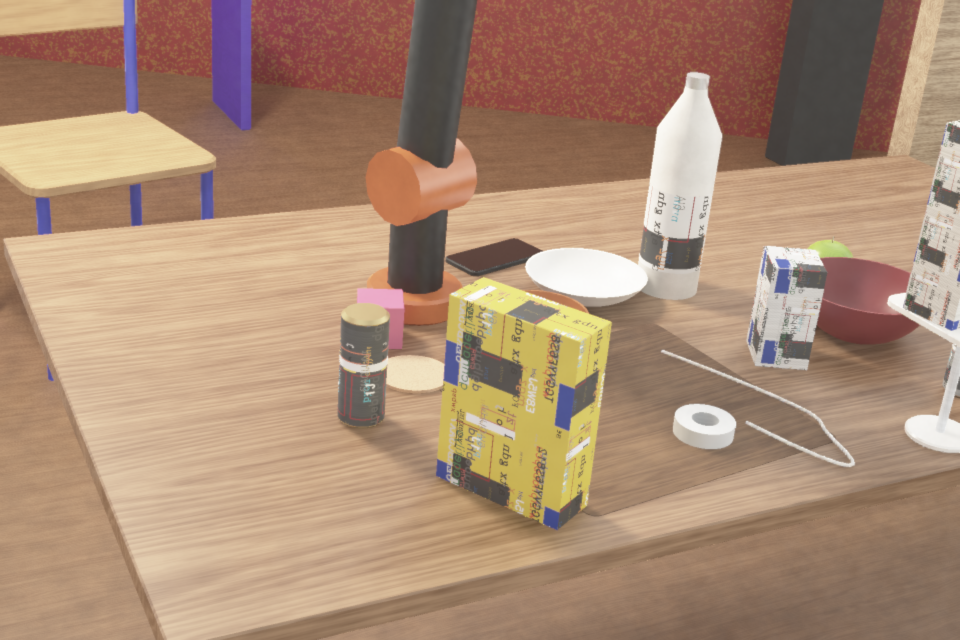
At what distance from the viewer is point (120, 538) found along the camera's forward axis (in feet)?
4.142

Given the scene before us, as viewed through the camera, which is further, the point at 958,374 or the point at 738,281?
the point at 738,281

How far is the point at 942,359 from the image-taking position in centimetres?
174.5

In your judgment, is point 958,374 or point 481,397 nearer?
point 481,397

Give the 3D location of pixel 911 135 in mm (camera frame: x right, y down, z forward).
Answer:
(1024, -438, 3114)

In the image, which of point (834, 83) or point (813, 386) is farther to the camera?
point (834, 83)

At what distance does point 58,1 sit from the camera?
299.3cm

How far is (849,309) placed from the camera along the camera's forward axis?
1698 millimetres

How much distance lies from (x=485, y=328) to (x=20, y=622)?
1279 mm

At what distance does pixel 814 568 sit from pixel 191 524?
1552 mm

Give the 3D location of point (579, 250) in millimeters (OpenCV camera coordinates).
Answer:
(144, -101, 1905)

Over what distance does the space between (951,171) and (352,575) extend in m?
0.764

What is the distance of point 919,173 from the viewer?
247.8 cm

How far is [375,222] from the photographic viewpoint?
203.1cm

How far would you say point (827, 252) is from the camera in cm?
189.4

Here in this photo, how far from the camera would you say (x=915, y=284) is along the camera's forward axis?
4.841 feet

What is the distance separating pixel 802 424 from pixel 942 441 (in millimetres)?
160
